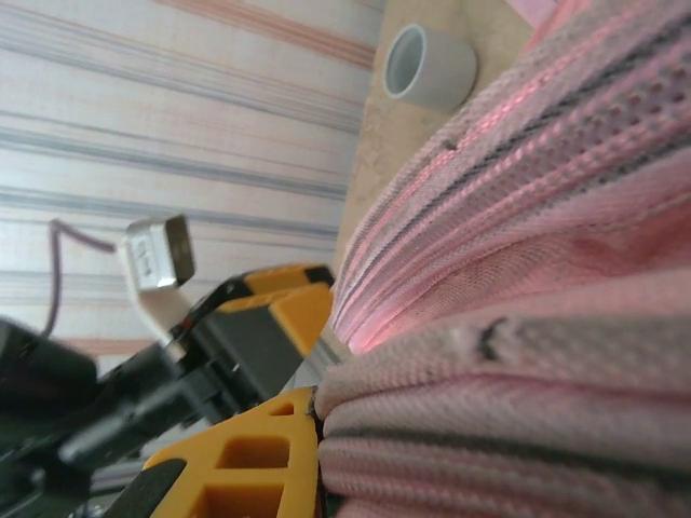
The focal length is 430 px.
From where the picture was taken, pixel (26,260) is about 57.6 centimeters away.
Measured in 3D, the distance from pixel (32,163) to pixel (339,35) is 46.8 centimeters.
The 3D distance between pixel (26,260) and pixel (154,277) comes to 46.1 centimeters.
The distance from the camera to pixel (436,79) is 42.2 centimeters.
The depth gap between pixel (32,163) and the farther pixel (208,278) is 15.3 centimeters.
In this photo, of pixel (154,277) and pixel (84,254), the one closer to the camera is pixel (154,277).
